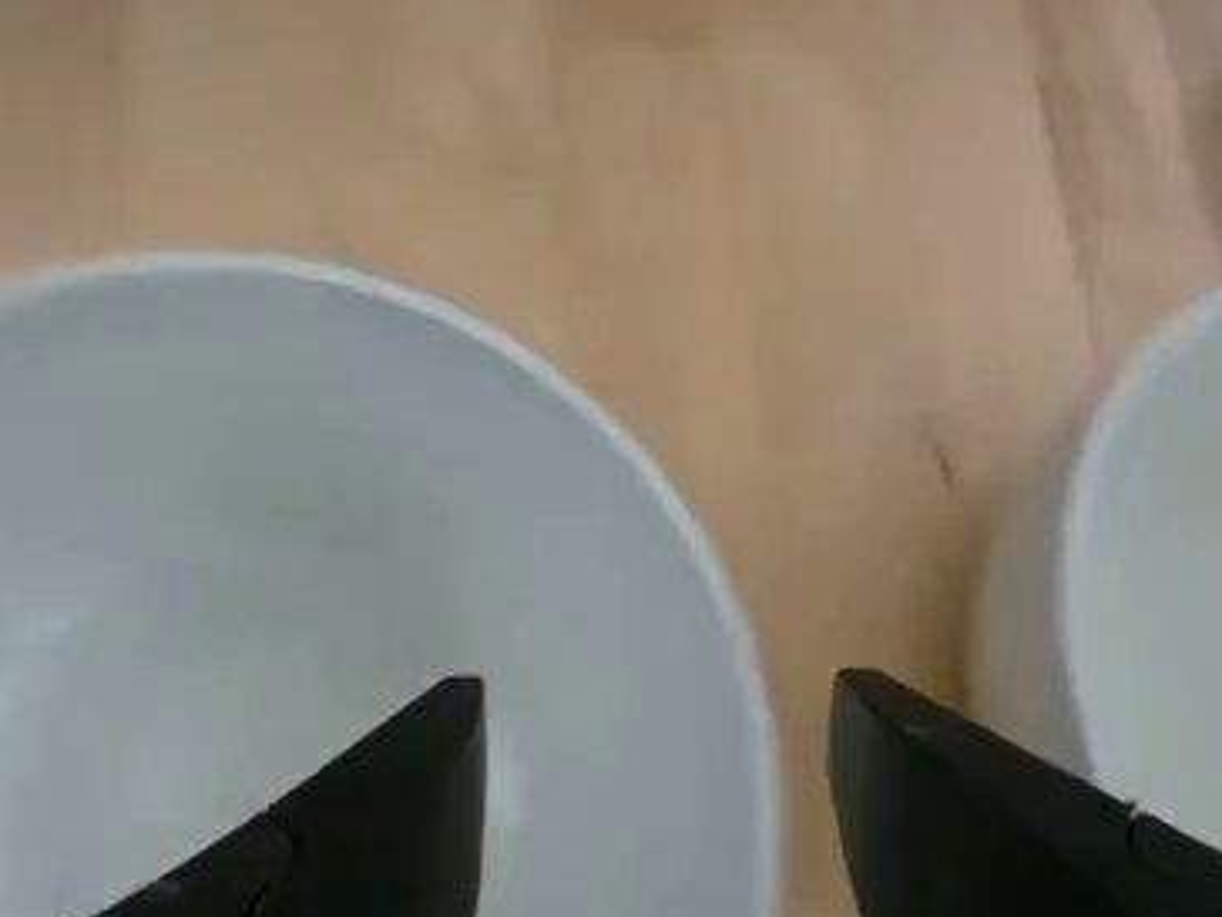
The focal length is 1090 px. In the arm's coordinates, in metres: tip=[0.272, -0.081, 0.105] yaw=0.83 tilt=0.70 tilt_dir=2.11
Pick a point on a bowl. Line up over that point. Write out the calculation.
Bowl: at (186, 498)
Spot straight below the gripper: (462, 797)
Gap right in the picture ≈ -0.054 m
Gap up in the picture ≈ 0.047 m
Picture right, in the arm's axes = (cos(yaw), sin(yaw)) = (cos(0.83), sin(0.83)) = (0.675, 0.738)
Picture up, in the arm's axes = (-sin(yaw), cos(yaw)) = (-0.738, 0.675)
Move = gap right * picture right + gap up * picture up = -0.054 * (0.675, 0.738) + 0.047 * (-0.738, 0.675) = (-0.071, -0.008) m
New position = tip + move = (0.272, -0.081) + (-0.071, -0.008) = (0.201, -0.089) m
Length of the move = sqrt((-0.071)^2 + (-0.008)^2) = 0.071 m
Lined up already (within 0.02 m)? 0.071 >= 0.02, so no
